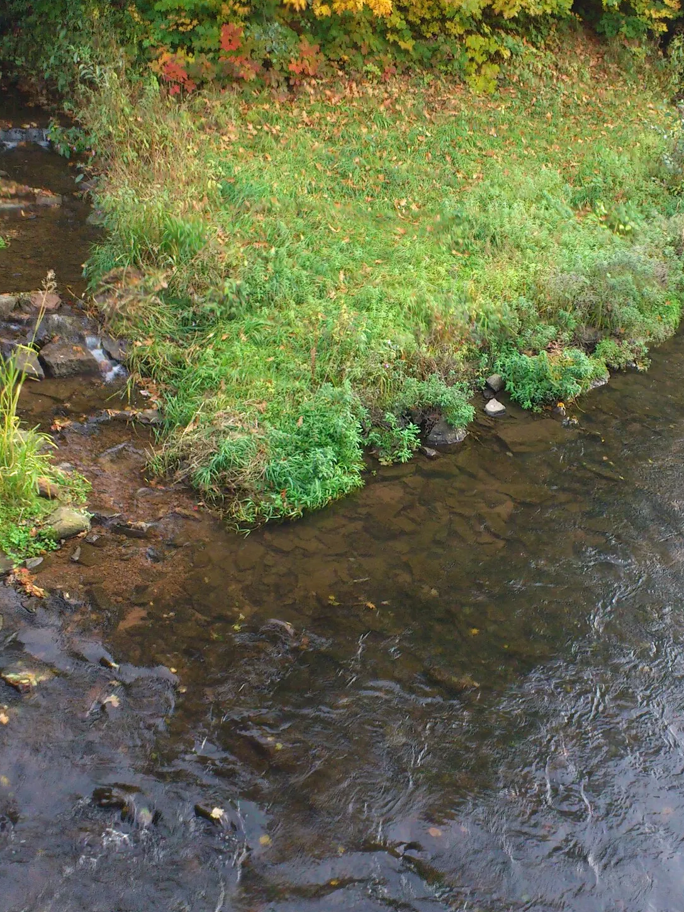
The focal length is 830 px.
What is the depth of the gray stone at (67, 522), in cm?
633.2
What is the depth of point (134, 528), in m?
6.504
